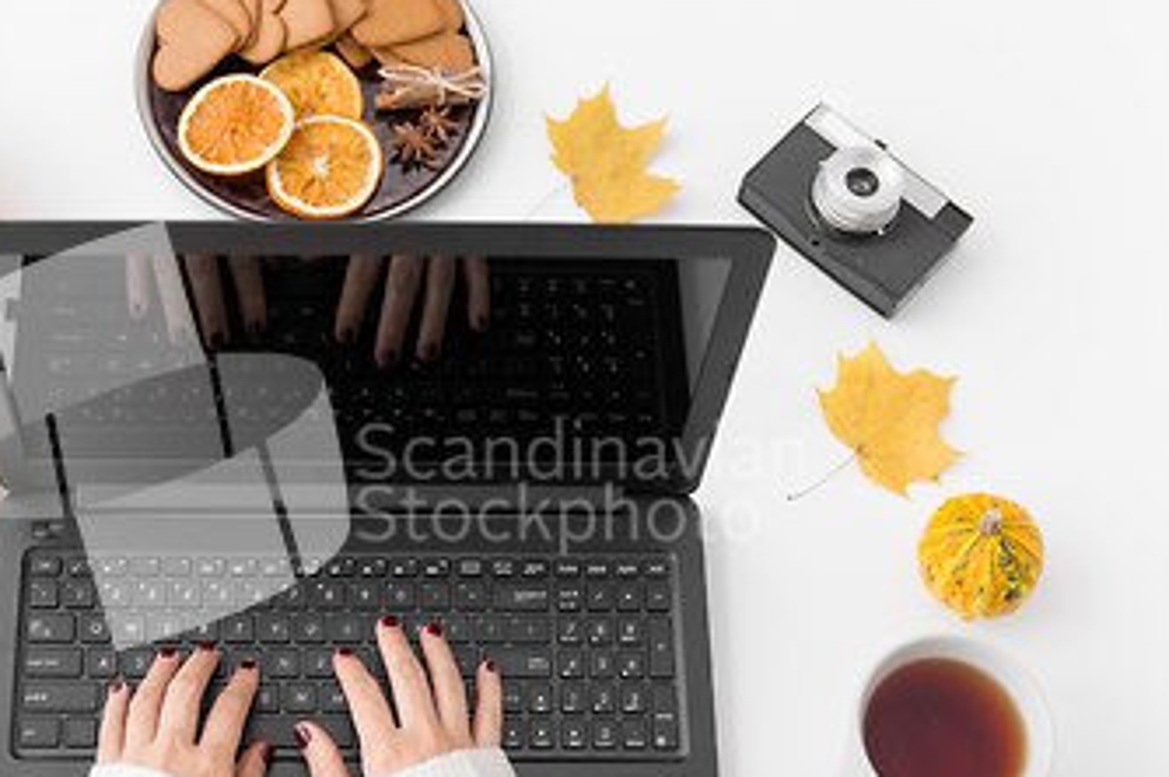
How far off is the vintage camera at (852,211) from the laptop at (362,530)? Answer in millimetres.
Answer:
I'd say 311 millimetres.
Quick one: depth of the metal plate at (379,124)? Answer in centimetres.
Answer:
97.1 centimetres.
